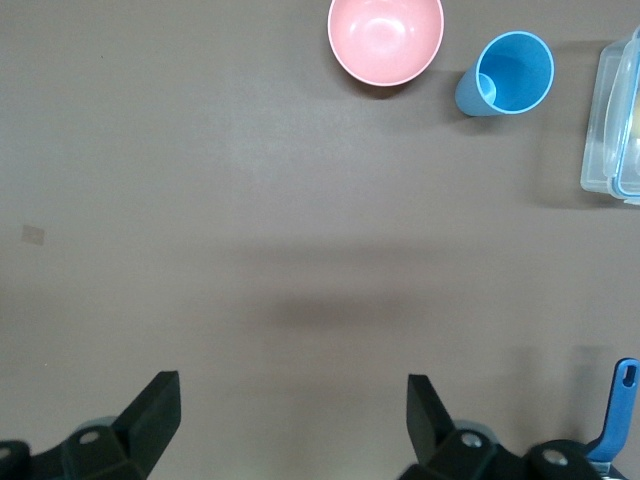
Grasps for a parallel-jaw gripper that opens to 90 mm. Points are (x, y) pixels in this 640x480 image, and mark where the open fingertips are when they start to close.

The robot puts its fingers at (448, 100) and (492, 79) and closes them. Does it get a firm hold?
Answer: Yes

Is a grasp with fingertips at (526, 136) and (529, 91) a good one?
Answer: No

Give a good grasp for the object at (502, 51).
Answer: [[486, 42], [519, 116]]

